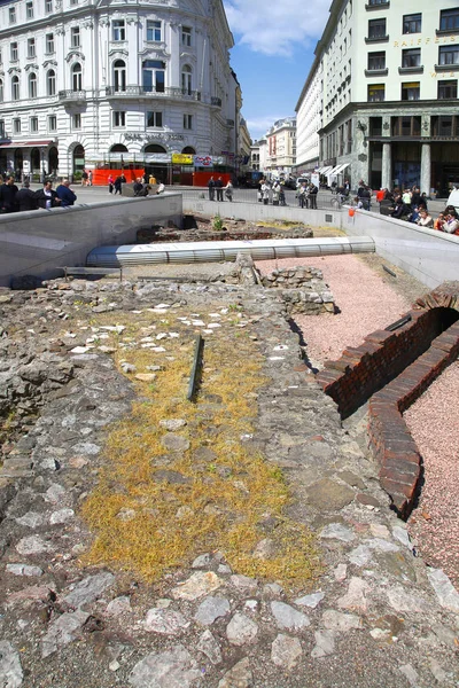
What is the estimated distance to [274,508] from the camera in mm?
4168

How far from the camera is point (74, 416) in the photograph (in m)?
5.58

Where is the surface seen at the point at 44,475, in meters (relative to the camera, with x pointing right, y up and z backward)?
(-1.35, -0.96, -4.52)

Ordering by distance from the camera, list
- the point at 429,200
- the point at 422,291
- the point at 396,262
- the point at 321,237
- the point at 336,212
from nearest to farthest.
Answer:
1. the point at 422,291
2. the point at 396,262
3. the point at 321,237
4. the point at 336,212
5. the point at 429,200

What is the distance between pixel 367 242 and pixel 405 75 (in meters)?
31.0

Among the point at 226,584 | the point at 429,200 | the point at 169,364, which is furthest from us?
the point at 429,200

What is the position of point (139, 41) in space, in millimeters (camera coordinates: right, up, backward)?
(-7473, 25084, -51531)

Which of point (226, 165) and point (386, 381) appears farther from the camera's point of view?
point (226, 165)

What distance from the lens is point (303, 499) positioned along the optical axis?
430 cm

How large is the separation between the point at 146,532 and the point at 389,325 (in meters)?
8.45

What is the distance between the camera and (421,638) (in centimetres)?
300

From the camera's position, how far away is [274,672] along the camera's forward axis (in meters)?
2.84

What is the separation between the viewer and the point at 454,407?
27.1 feet

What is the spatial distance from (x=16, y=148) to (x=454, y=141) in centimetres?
3892

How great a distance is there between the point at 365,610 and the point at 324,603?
0.70ft

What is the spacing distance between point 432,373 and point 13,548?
22.5 feet

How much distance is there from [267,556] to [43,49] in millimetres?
61851

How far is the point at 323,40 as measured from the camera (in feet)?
231

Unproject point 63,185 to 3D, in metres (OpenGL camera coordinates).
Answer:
(-4.51, 4.32, -16.89)

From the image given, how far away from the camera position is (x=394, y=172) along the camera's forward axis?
4941 cm

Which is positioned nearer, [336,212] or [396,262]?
[396,262]

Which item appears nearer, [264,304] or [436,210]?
[264,304]

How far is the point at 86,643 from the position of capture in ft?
9.78
